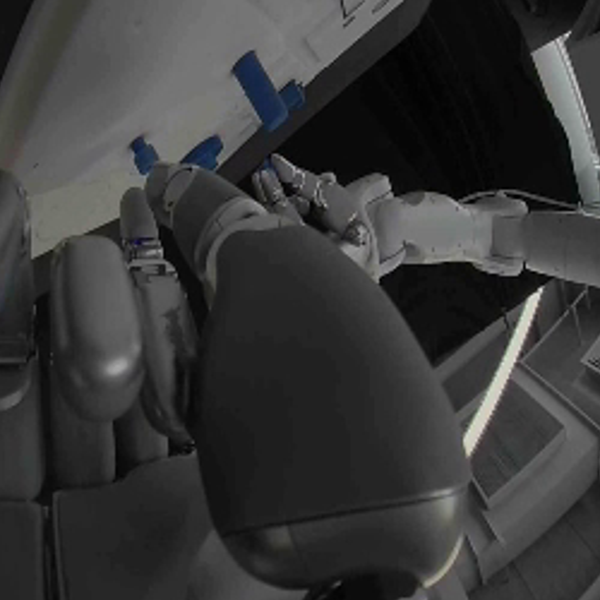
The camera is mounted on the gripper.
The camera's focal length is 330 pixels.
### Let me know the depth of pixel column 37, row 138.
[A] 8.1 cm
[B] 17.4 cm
[A] 8.1 cm

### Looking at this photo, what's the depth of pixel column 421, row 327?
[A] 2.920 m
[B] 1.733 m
[B] 1.733 m

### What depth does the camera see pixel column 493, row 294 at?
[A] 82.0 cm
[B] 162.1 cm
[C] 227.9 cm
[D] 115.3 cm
[B] 162.1 cm

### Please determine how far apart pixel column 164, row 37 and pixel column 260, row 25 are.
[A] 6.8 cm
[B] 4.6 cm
[A] 6.8 cm

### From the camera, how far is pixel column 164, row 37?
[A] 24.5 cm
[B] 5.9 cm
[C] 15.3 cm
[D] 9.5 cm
[D] 9.5 cm

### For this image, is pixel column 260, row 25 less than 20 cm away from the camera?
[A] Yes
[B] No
[A] Yes

